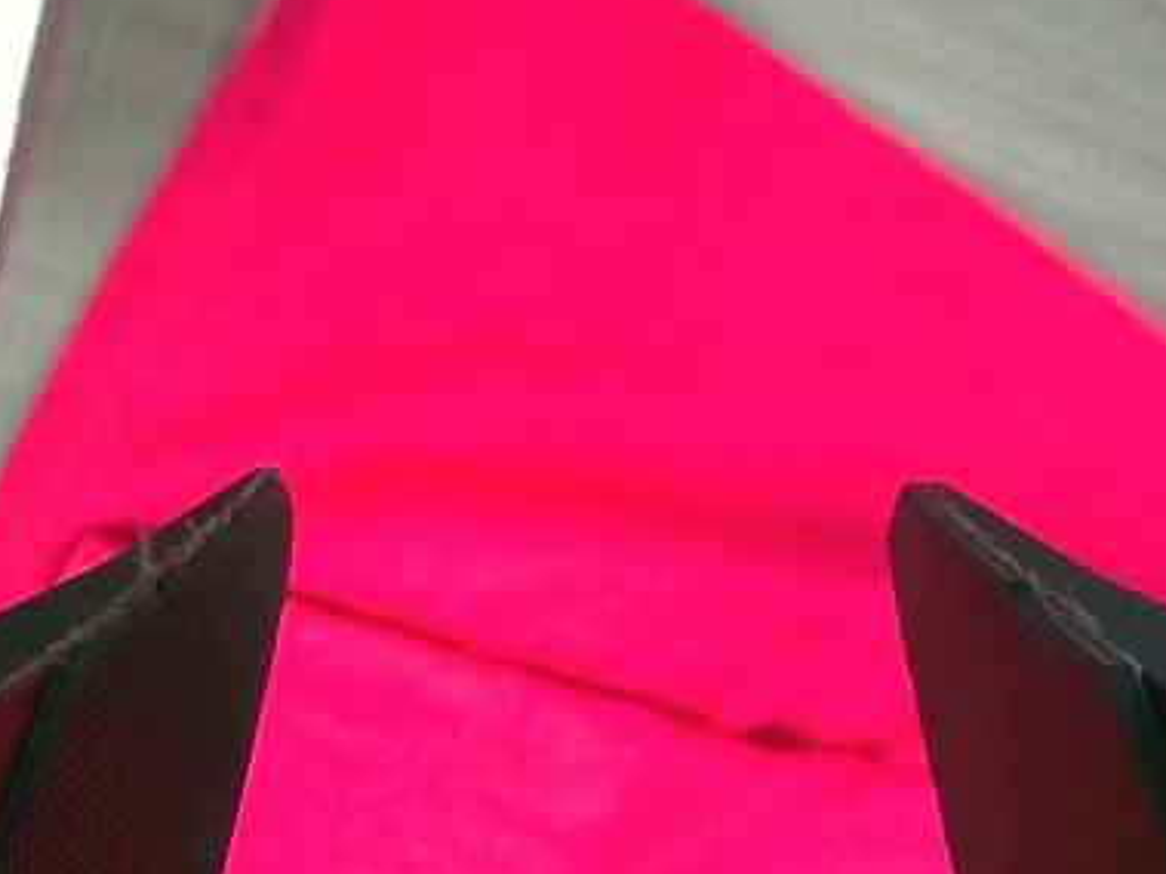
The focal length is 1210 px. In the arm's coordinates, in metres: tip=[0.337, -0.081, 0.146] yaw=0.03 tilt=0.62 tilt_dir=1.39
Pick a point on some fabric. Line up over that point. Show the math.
Fabric: pixel (595, 327)
Going straight down, the gripper lands at: (518, 278)
Offset right in the image ≈ 0.018 m
Offset up in the image ≈ -0.013 m
Image right, in the arm's axes = (cos(yaw), sin(yaw)) = (cos(0.03), sin(0.03)) = (1.000, 0.030)
Image up, in the arm's axes = (-sin(yaw), cos(yaw)) = (-0.030, 1.000)
Move = offset right × image right + offset up × image up = 0.018 × (1.000, 0.030) + (-0.013) × (-0.030, 1.000) = (0.018, -0.012) m
Goal = tip + move = (0.337, -0.081) + (0.018, -0.012) = (0.355, -0.093) m
Length of the move = √(0.018² + (-0.012)²) = 0.022 m
Lined up before the move (within 0.02 m)? 0.022 ≥ 0.02, so no
